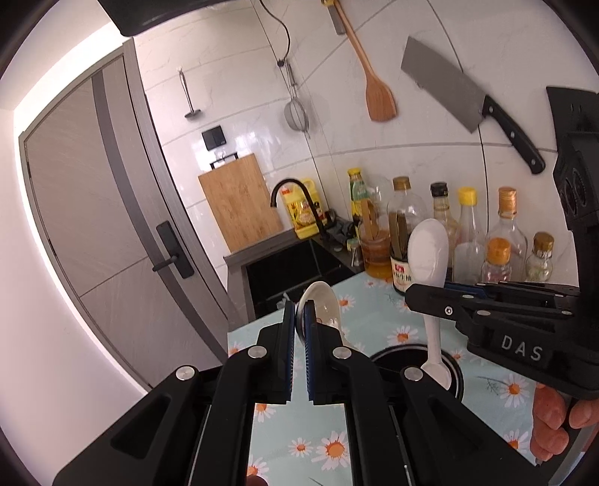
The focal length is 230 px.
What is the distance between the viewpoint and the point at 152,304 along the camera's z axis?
0.979 meters

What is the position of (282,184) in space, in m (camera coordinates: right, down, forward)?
(-0.068, -0.233, 0.791)

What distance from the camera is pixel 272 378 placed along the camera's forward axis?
71 mm

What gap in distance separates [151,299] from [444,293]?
1216mm

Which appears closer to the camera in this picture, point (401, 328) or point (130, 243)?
point (401, 328)

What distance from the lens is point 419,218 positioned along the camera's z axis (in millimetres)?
404

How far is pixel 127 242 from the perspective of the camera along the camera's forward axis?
2.800ft

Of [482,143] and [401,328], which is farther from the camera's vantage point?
[401,328]

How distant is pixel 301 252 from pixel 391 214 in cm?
61.6

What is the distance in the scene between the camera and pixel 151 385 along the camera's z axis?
3.629ft

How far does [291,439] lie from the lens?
269 mm

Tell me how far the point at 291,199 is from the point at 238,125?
394 mm

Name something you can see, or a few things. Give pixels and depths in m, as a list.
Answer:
- ceramic spoon (321, 303): 0.148 m

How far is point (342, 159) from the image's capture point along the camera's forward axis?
2.387ft

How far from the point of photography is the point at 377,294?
528 mm

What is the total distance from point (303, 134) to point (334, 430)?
102.1 cm

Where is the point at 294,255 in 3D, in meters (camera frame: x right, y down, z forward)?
(-0.030, 0.023, 0.994)

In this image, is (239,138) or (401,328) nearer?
(401,328)
